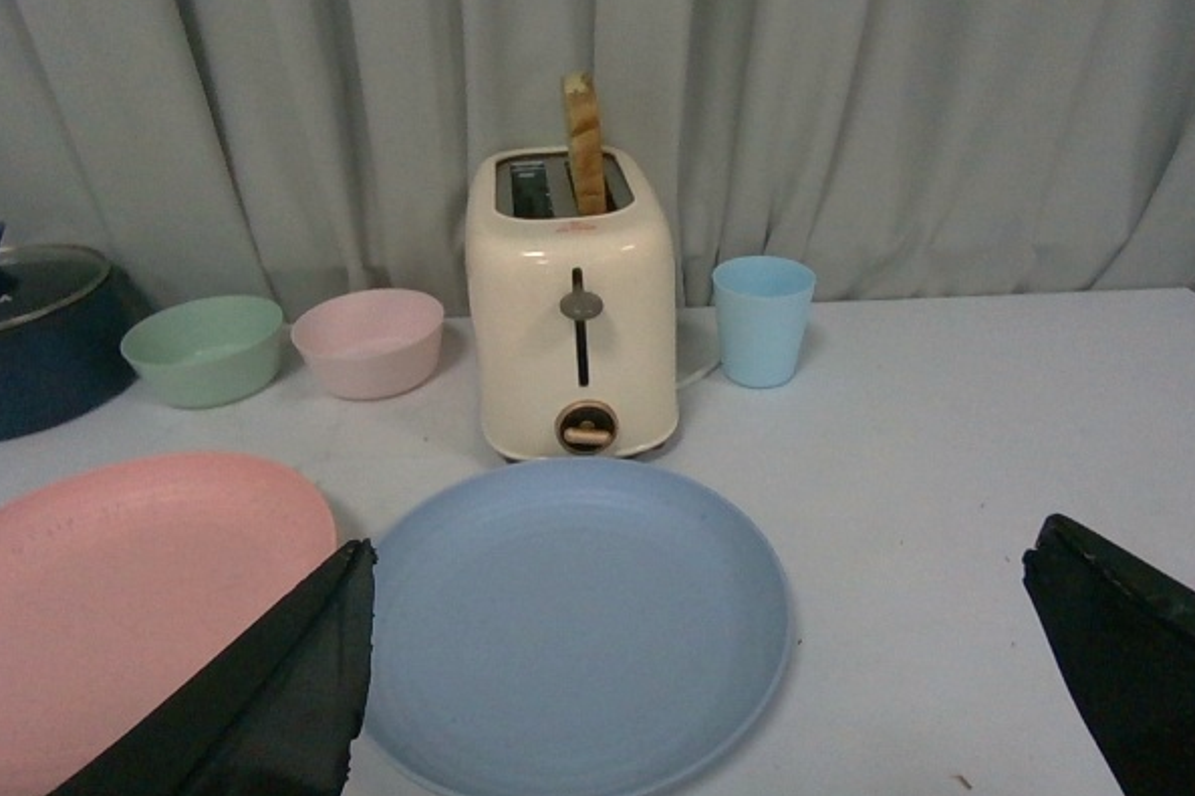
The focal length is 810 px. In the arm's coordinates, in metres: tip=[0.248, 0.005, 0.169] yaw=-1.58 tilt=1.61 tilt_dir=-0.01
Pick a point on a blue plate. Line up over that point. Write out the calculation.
Blue plate: pixel (575, 627)
Where the gripper would land: below the picture
Offset right in the picture ≈ -0.032 m
Offset up in the picture ≈ 0.226 m
Picture right, in the arm's axes = (cos(yaw), sin(yaw)) = (cos(-1.58), sin(-1.58)) = (-0.009, -1.000)
Picture up, in the arm's axes = (-sin(yaw), cos(yaw)) = (1.000, -0.009)
Move = offset right · picture right + offset up · picture up = -0.032 · (-0.009, -1.000) + 0.226 · (1.000, -0.009) = (0.226, 0.030) m
New position = tip + move = (0.248, 0.005) + (0.226, 0.030) = (0.474, 0.035) m
Length of the move = √(0.226² + 0.030²) = 0.228 m
Lined up before the move (within 0.02 m)? 0.228 ≥ 0.02, so no
